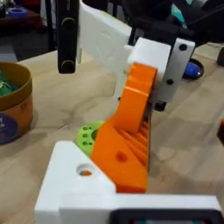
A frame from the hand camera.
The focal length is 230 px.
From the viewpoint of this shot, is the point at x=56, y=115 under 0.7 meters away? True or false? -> True
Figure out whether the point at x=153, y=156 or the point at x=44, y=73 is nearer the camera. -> The point at x=153, y=156
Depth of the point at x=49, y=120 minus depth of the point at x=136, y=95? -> 0.306 meters
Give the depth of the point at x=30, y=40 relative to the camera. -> 2.942 meters
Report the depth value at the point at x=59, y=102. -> 0.498 meters
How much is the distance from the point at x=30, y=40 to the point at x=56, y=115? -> 2.811 meters
